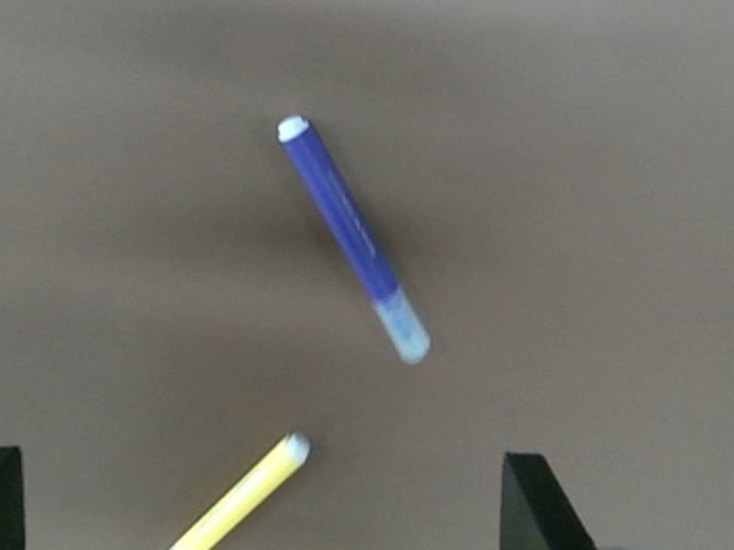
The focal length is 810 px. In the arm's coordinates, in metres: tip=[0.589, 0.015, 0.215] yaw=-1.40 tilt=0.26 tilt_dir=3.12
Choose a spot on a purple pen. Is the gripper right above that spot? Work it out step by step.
Purple pen: at (297, 134)
Going straight down, the gripper lands at: (315, 142)
Error right in the image ≈ -0.007 m
Error up in the image ≈ 0.004 m
Image right, in the arm's axes = (cos(yaw), sin(yaw)) = (cos(-1.40), sin(-1.40)) = (0.170, -0.985)
Image up, in the arm's axes = (-sin(yaw), cos(yaw)) = (0.985, 0.170)
Move = error right × image right + error up × image up = -0.007 × (0.170, -0.985) + 0.004 × (0.985, 0.170) = (0.003, 0.008) m
Goal = tip + move = (0.589, 0.015) + (0.003, 0.008) = (0.592, 0.023) m
Distance to move = √(0.003² + 0.008²) = 0.009 m
Lined up (within 0.02 m)? 0.009 < 0.02, so yes
